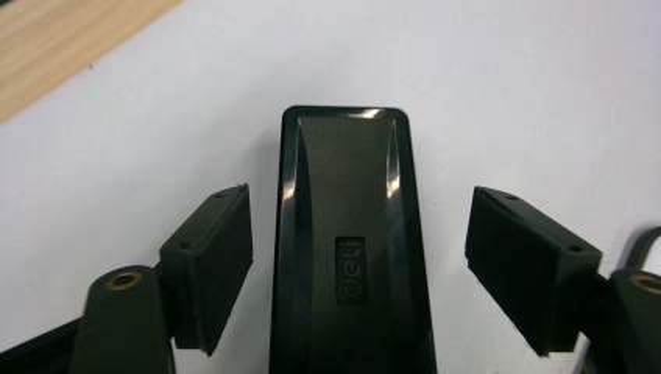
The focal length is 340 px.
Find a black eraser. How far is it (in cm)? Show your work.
Location: (348, 250)
Edges: (276, 239), (421, 239)
Span in pixels = 421 - 276 = 145 px
Actual span ~ 4.8 cm
Distance = focal length * actual span / span in pixels = 340 * 4.8 / 145 = 11.3 cm
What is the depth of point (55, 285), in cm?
13.1
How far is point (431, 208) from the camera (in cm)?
15.1
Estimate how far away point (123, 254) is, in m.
0.136
